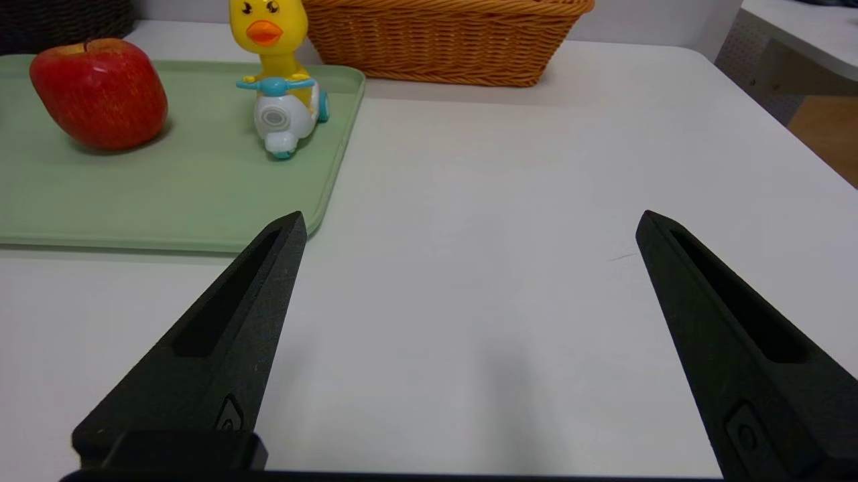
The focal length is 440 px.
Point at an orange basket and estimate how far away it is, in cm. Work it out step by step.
Position in the image: (484, 42)
Endpoints: (313, 43), (560, 43)
Size in pixels = 560 − 313 = 247 px
Actual size ≈ 23.9 cm
Distance from the camera = focal length × actual size ÷ size in pixels = 440 × 23.9 ÷ 247 = 42.6 cm
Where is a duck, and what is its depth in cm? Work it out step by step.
Position in the image: (269, 22)
Endpoints: (235, 41), (304, 39)
Size in pixels = √((304 − 235)² + (41 − 39)²) = 69 px
Actual size ≈ 4.5 cm
Distance from the camera = focal length × actual size ÷ size in pixels = 440 × 4.5 ÷ 69 = 28.7 cm
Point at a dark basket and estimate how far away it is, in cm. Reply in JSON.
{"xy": [43, 24], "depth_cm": 44.4}
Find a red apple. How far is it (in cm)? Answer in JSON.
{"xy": [96, 82], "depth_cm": 29.6}
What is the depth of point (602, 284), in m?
0.252
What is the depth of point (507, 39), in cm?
40.2
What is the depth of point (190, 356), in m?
0.075
